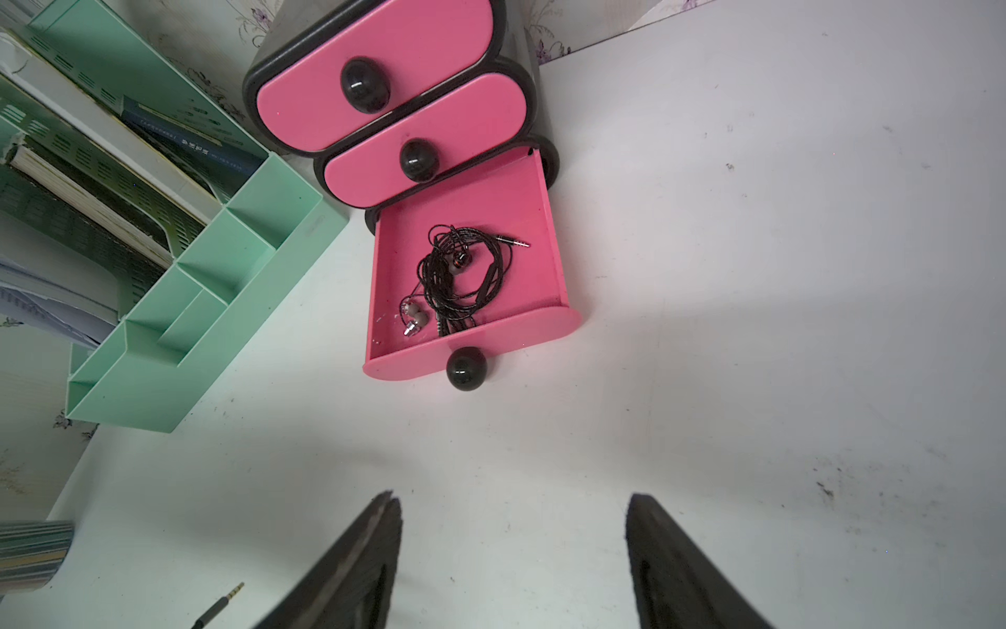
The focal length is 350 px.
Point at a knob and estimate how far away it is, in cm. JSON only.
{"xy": [364, 79], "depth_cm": 22.2}
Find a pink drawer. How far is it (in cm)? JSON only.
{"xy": [466, 123], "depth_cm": 27.0}
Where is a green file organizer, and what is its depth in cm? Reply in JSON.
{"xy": [179, 337], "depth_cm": 41.5}
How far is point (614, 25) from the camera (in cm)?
42.5
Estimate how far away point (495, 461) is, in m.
0.25
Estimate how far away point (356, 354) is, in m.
0.35
